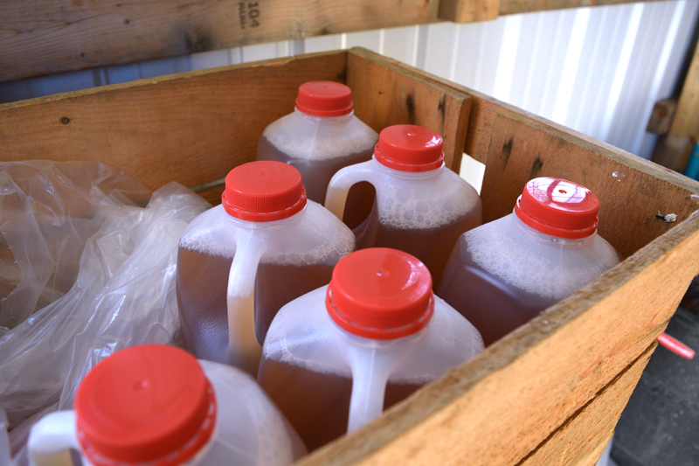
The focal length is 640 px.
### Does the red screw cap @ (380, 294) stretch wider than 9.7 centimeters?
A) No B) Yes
A) No

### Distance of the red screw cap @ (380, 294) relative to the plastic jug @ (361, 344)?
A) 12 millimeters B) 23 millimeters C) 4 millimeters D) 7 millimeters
B) 23 millimeters

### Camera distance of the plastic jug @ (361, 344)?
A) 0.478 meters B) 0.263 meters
B) 0.263 meters

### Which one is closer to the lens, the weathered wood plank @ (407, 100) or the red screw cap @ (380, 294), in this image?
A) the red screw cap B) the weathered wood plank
A) the red screw cap

